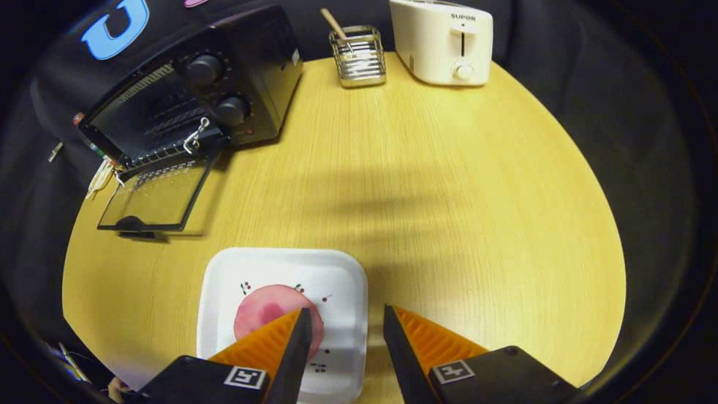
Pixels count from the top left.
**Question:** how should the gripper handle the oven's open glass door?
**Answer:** gently, without pressing down on it

**Question:** I want to know how far the toaster oven at x=200, y=103 is from the camera.
**Answer:** 0.205 metres.

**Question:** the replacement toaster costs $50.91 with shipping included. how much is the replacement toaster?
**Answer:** $50.91

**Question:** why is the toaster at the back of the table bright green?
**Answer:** it isn't green, the toaster is white or cream.

**Question:** Nearer to camera: the counter at x=456, y=180, or the point at x=259, y=285?
**Answer:** The point at x=259, y=285.

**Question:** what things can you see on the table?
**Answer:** a black toaster oven, a white toaster, a metal holder, a white tray and a pink round thing

**Question:** Estimate depth: the holder at x=359, y=57.
**Answer:** 0.321 metres.

**Question:** Which is the far one, the point at x=288, y=211 or the pink food round at x=266, y=308?
**Answer:** The point at x=288, y=211.

